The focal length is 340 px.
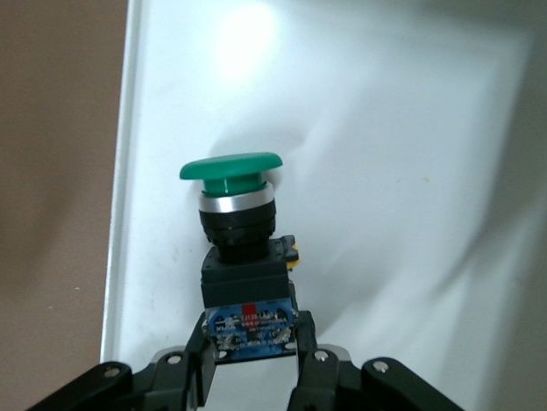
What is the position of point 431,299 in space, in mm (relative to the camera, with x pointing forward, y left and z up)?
(209, -99, -59)

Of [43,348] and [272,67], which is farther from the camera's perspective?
[43,348]

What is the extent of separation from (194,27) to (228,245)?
0.404 feet

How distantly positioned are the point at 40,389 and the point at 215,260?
17.8cm

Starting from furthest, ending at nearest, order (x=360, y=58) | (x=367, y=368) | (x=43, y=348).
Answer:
(x=43, y=348) > (x=360, y=58) > (x=367, y=368)

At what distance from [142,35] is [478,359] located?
28.2 centimetres

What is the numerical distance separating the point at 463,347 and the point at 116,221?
230 millimetres

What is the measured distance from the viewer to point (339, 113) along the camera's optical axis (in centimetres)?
19.0

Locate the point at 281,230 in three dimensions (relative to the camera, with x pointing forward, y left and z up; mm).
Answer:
(200, -5, -15)

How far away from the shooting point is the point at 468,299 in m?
0.210

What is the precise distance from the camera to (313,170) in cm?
19.5

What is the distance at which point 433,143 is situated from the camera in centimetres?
19.2

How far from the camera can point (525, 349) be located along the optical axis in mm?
215

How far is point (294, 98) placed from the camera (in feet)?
0.619

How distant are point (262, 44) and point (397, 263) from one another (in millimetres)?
149

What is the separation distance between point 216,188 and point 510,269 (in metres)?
0.190

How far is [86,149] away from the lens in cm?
19.5

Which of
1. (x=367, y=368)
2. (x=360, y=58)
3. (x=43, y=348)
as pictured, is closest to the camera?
(x=367, y=368)

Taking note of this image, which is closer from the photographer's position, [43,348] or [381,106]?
[381,106]

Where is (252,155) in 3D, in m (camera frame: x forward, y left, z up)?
(0.150, 0.009, 0.022)

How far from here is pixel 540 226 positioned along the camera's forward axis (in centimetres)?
20.2

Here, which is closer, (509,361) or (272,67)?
(272,67)

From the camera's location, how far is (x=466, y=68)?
18.6 cm
